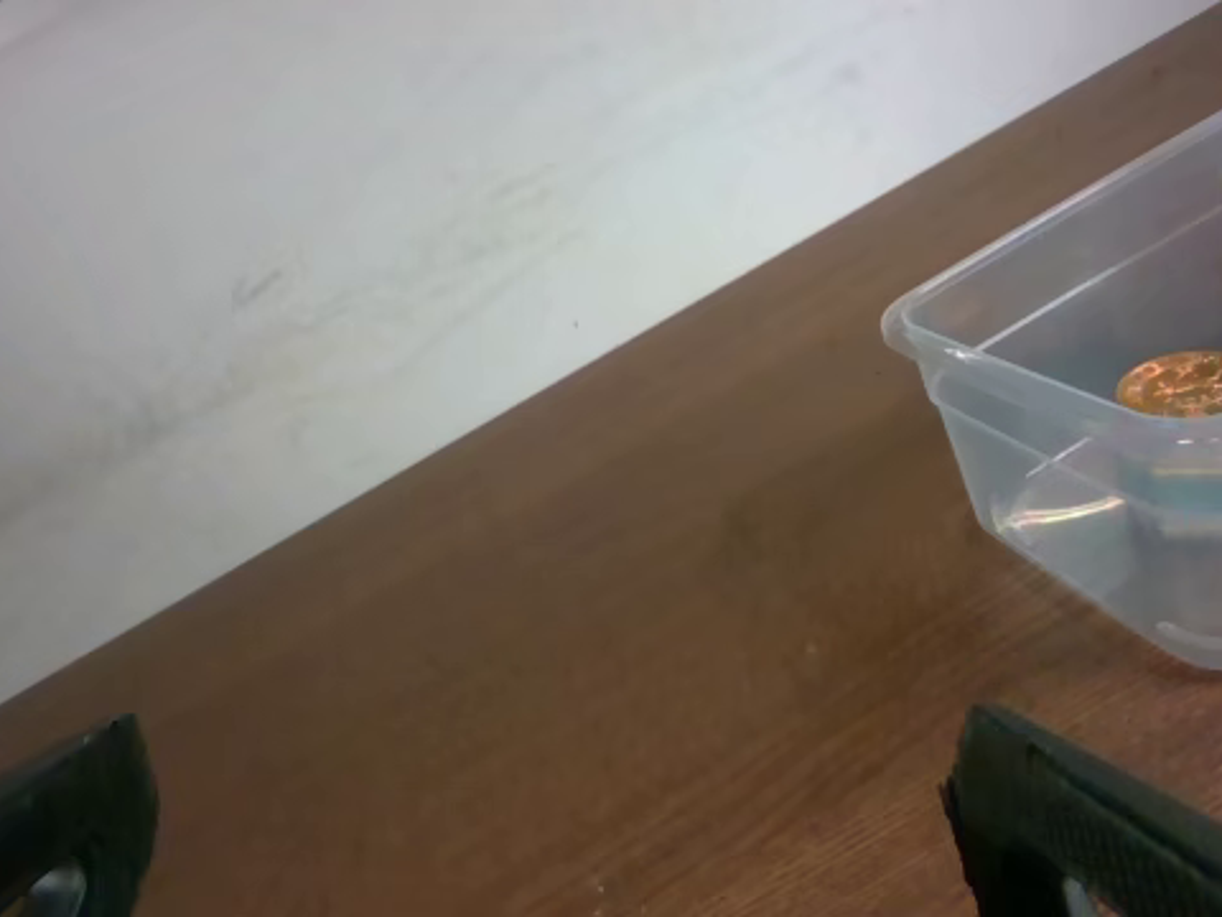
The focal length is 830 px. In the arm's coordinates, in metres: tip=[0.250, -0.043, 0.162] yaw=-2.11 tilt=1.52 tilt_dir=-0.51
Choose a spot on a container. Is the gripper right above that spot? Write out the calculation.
Container: at (1195, 518)
Where the gripper would land: below the image
Error right in the image ≈ 0.131 m
Error up in the image ≈ 0.111 m
Image right, in the arm's axes = (cos(yaw), sin(yaw)) = (cos(-2.11), sin(-2.11)) = (-0.513, -0.858)
Image up, in the arm's axes = (-sin(yaw), cos(yaw)) = (0.858, -0.513)
Move = error right × image right + error up × image up = 0.131 × (-0.513, -0.858) + 0.111 × (0.858, -0.513) = (0.028, -0.169) m
Goal = tip + move = (0.250, -0.043) + (0.028, -0.169) = (0.278, -0.212) m
Distance to move = √(0.028² + (-0.169)²) = 0.171 m
Lined up (within 0.02 m)? 0.171 ≥ 0.02, so no
